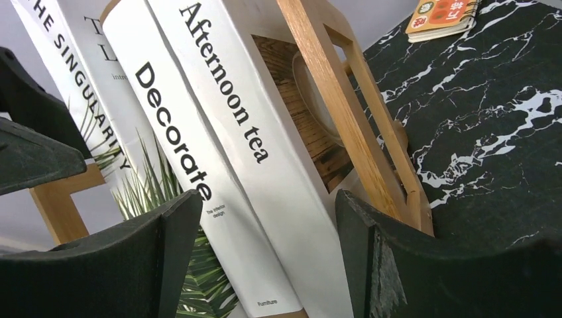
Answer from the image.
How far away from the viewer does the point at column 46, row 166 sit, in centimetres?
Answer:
The camera is 15.0 cm from the point at column 46, row 166.
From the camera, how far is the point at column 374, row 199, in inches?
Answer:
Its depth is about 6.0 in.
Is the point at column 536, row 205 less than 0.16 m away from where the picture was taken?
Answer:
no
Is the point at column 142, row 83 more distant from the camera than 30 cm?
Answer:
no
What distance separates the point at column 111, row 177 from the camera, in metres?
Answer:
I'd estimate 0.182 m.
